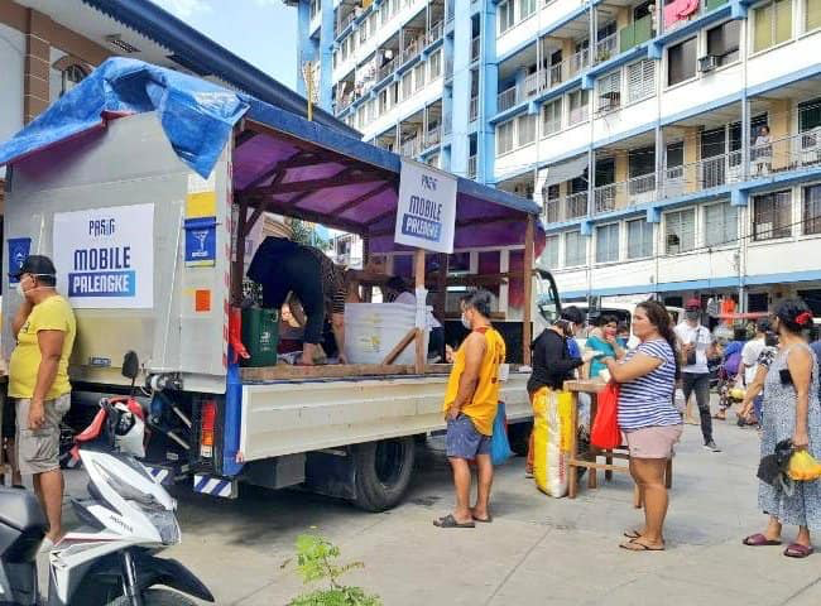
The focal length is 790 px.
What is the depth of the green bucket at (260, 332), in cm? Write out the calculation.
Edge pixels: (258, 306), (258, 367)
True size ≈ 39.9 cm
Apparent size = 367 - 306 = 61 px
Depth = focal length × true size / apparent size = 790 × 39.9 / 61 = 516.7 cm
